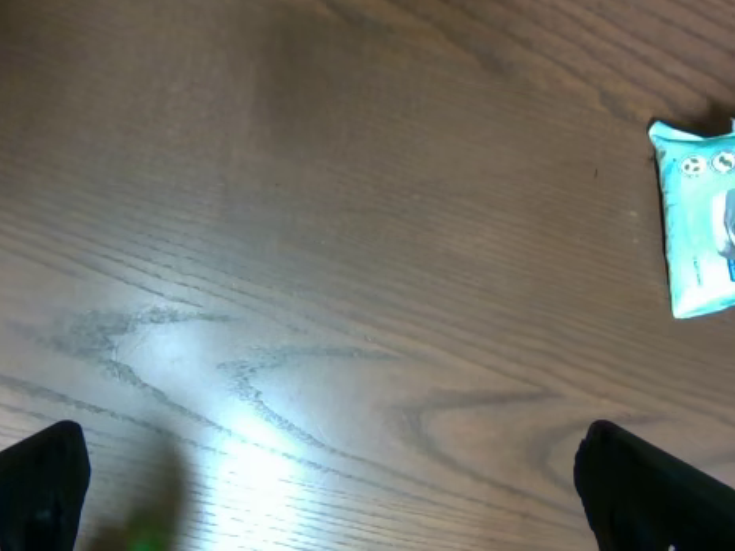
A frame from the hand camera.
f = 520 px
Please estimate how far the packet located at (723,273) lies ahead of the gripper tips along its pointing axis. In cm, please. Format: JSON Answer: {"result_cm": 22.2}
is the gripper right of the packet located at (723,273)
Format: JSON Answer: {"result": false}
